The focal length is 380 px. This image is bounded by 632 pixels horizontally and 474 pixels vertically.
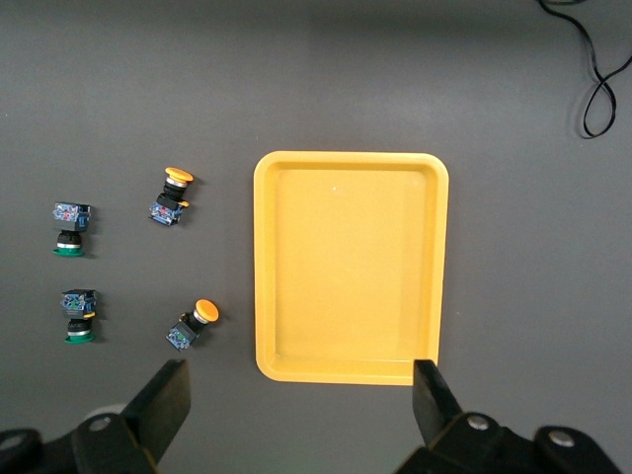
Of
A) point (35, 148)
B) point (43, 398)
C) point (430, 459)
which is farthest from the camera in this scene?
point (43, 398)

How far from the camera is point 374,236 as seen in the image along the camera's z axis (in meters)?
0.557

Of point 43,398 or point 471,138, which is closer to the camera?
point 471,138

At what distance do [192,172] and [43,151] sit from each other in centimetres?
22.8

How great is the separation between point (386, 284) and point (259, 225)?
8.08 inches

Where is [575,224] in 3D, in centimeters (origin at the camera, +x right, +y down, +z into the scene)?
(36.7, -2.0, 54.2)

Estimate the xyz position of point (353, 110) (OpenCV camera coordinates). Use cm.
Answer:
(4.8, -18.0, 53.6)

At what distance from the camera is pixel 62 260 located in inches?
23.19

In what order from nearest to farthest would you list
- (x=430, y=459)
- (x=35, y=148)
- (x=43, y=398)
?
(x=430, y=459) → (x=35, y=148) → (x=43, y=398)

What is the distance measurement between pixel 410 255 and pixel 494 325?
0.547ft

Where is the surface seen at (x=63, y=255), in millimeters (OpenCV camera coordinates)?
(-379, 25, 562)

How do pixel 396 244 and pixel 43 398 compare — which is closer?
pixel 396 244

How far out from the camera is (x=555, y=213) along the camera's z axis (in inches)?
21.31

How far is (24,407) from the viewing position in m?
0.628

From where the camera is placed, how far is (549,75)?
516mm

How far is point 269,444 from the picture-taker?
0.616m

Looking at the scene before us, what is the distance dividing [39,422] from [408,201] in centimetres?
69.7

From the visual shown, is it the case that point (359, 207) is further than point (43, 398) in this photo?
No

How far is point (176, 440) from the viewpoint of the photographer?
62.3cm

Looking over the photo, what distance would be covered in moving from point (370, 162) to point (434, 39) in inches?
7.43

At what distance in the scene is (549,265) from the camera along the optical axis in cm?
55.2

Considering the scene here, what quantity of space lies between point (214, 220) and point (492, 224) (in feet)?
1.329

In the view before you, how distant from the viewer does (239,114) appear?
1.789 feet
